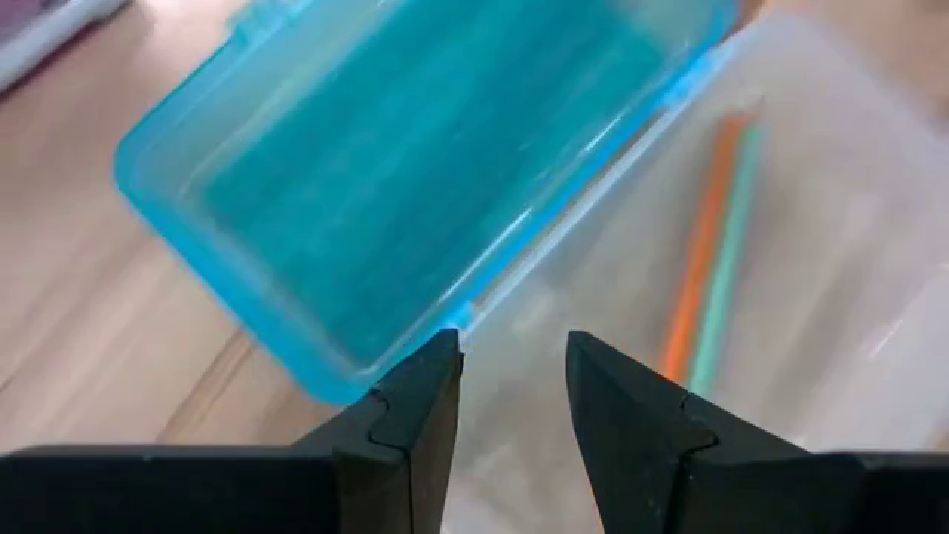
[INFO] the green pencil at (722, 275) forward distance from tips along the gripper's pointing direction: 10 cm
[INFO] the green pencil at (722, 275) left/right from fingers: right by 9 cm
